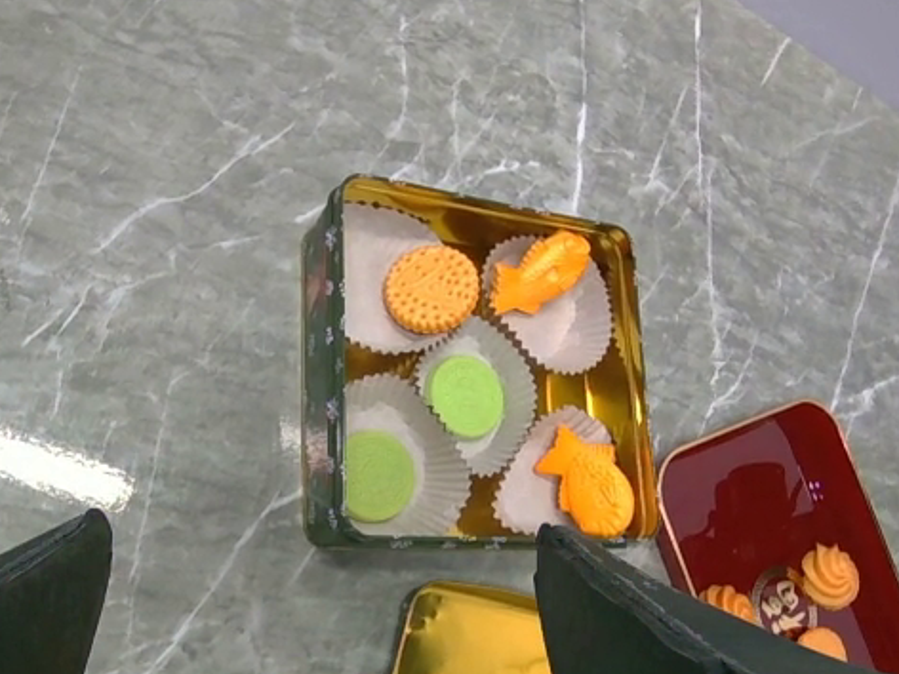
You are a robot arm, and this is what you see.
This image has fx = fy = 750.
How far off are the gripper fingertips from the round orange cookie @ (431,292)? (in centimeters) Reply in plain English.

The gap from the gripper tips to the round orange cookie @ (431,292) is around 25.3 centimetres.

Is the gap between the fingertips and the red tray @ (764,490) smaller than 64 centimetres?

yes

